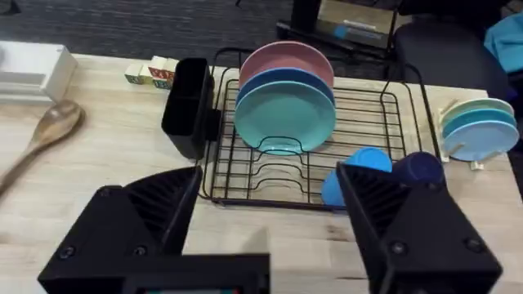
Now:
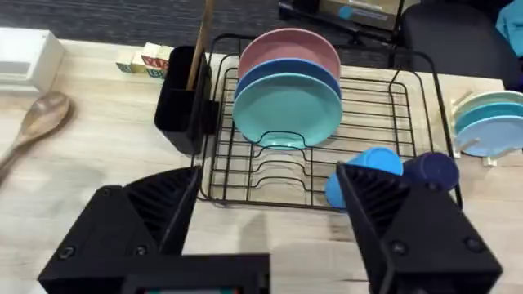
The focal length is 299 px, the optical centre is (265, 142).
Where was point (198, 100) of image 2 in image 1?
[202, 108]
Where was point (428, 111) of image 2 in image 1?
[417, 119]
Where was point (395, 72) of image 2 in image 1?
[386, 83]
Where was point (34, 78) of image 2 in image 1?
[48, 89]
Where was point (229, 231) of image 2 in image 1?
[229, 231]
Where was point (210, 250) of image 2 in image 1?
[212, 249]
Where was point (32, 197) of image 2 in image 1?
[43, 199]
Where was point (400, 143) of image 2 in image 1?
[392, 148]
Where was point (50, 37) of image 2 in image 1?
[64, 52]
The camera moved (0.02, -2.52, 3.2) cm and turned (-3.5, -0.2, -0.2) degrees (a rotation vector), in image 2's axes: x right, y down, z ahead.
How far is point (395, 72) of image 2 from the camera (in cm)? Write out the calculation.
In image 1: (386, 83)
Lens distortion: small
Without the rotation = (386, 83) rotated by (3.5, 0.2, 0.2) degrees = (389, 64)
Disparity in y = 64 - 72 = -8 px, too small to triangulate
Depth by eye ≈ 62.7 cm
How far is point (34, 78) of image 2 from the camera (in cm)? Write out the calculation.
In image 1: (48, 89)
Lens distortion: small
Without the rotation = (48, 89) rotated by (3.5, 0.2, 0.2) degrees = (47, 69)
Disparity in x = 47 - 34 = 13 px
Pixels from centre = 47 - 265 = -218 px
Depth = (focal length * move right - pixels from centre * move ahead) / disparity = (299 * 0.02 - (-218) * 3.2) / 13 = (5.98 - (-697.6)) / 13 = 703.58 / 13 = 54.1 cm
